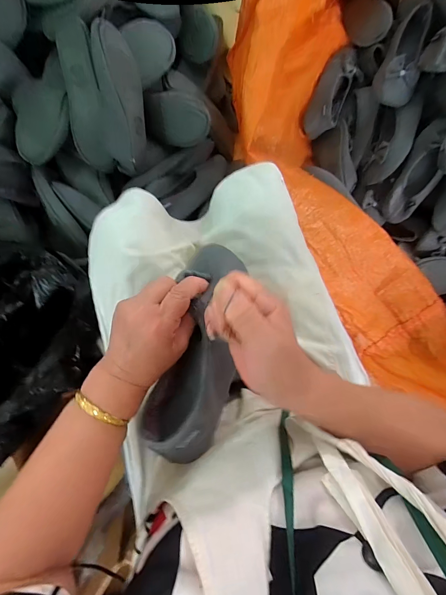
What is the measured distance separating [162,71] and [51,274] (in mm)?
465

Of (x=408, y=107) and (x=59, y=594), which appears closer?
(x=59, y=594)

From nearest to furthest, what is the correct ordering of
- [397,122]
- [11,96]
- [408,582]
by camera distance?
1. [408,582]
2. [11,96]
3. [397,122]

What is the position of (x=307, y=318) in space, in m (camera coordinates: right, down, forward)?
(0.112, 0.028, 0.409)

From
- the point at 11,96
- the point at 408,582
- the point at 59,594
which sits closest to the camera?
the point at 408,582

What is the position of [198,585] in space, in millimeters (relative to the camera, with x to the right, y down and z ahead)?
(-15, 168, 180)

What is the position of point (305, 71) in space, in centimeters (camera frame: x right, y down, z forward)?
(20.5, -56.3, 76.9)

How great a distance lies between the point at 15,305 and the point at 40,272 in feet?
0.29

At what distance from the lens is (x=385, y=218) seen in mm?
780

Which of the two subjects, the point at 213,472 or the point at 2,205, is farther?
the point at 2,205

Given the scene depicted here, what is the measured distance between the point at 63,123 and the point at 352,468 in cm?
74.5

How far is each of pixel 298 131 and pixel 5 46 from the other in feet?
2.17

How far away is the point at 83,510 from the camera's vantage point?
0.27 metres

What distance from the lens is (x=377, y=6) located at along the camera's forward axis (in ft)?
2.69

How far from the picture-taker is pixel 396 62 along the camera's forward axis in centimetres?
70.7

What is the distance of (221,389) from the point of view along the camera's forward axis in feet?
1.11

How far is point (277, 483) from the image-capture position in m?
0.24

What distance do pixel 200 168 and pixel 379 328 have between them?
0.57 meters

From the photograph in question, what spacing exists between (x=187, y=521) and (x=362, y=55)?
1.05 meters

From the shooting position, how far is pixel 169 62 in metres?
0.64

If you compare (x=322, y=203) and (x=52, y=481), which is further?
(x=322, y=203)

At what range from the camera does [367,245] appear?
69.8cm

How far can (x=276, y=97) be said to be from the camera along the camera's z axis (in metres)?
0.75
